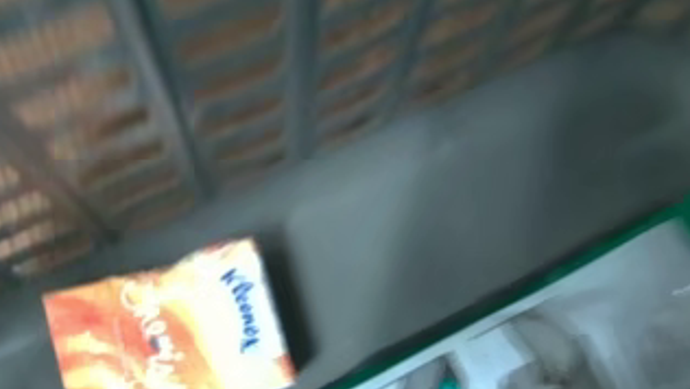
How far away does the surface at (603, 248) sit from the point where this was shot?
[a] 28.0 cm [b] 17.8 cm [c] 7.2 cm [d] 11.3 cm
a
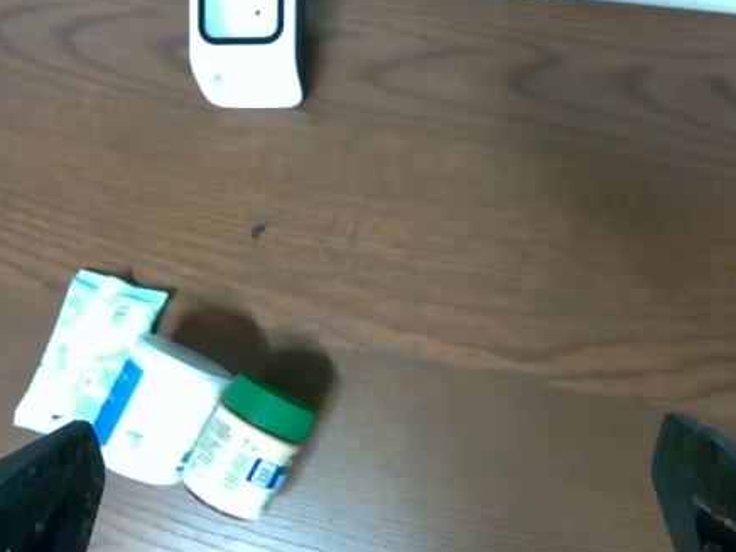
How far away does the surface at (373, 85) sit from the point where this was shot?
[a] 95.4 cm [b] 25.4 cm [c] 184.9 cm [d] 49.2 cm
d
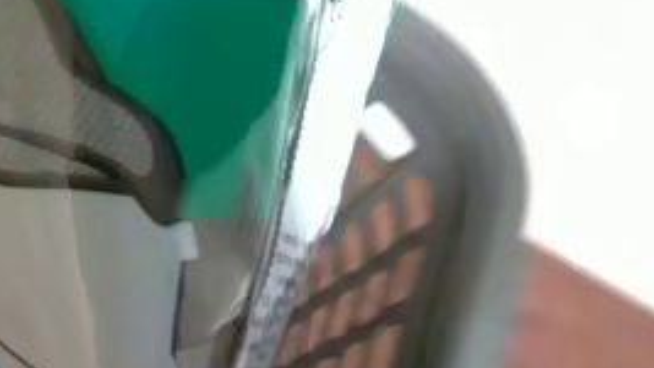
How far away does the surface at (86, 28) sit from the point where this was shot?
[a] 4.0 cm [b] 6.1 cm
b
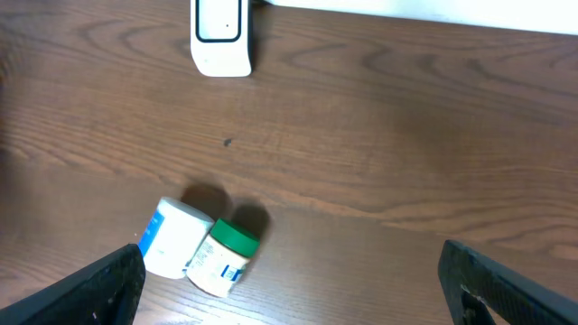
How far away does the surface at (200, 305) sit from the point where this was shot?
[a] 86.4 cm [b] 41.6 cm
b
